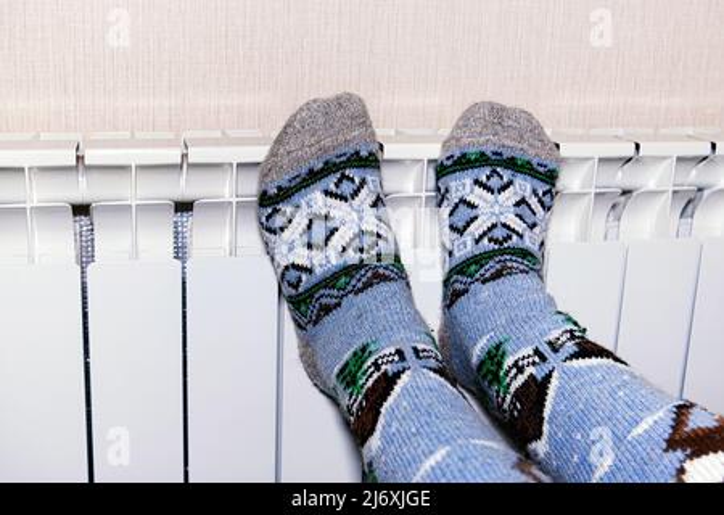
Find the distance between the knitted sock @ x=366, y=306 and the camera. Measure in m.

It's about 1.32 m away.

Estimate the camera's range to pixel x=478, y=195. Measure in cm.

Depth: 136 cm.

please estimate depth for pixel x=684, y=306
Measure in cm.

About 140 cm.

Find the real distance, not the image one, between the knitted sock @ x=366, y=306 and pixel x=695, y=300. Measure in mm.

About 293 mm apart.

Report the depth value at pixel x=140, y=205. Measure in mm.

Roughly 1260 mm from the viewpoint.

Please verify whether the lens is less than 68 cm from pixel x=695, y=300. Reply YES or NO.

NO

